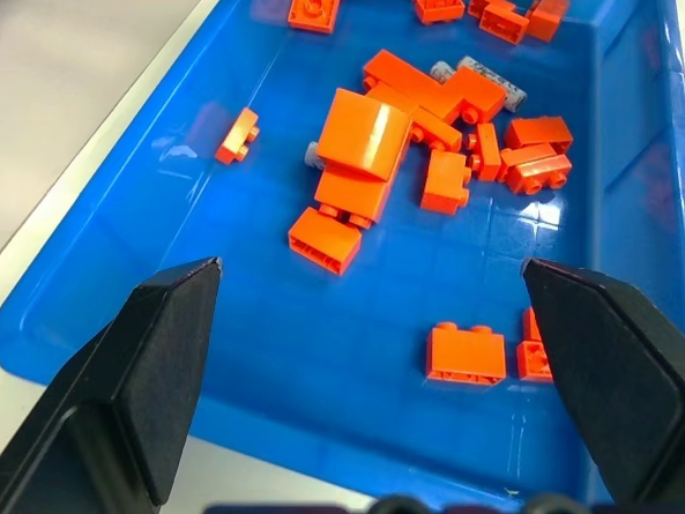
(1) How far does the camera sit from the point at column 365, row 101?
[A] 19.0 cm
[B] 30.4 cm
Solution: [A]
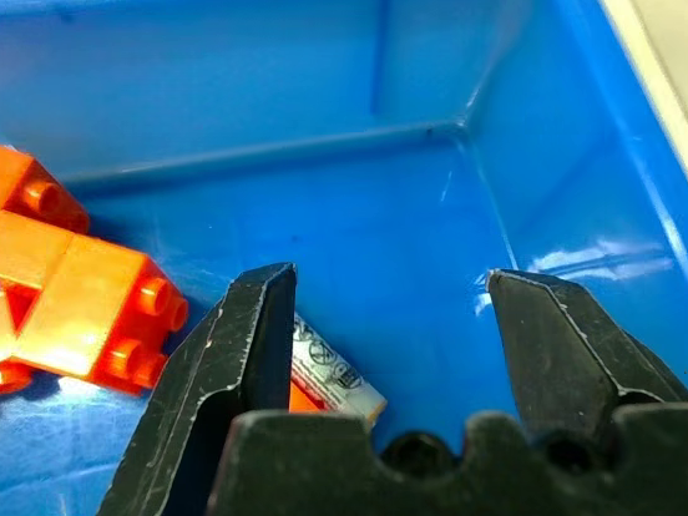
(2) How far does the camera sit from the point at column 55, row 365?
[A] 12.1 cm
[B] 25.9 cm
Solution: [A]
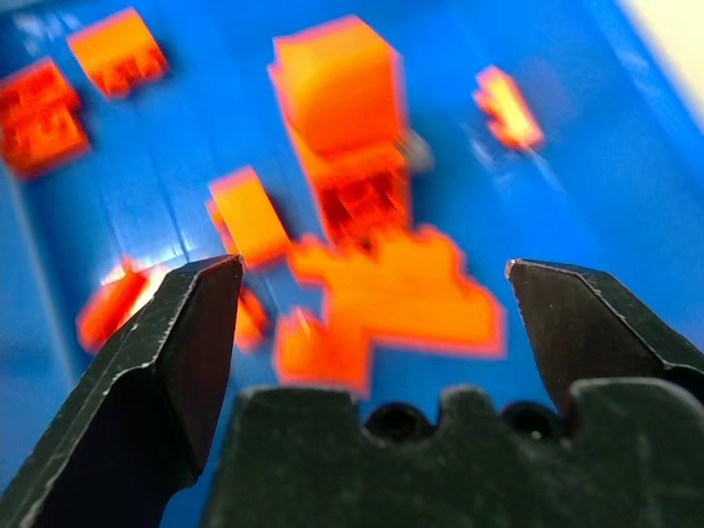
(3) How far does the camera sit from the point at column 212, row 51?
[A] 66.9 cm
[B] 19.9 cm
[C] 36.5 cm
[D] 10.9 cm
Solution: [B]
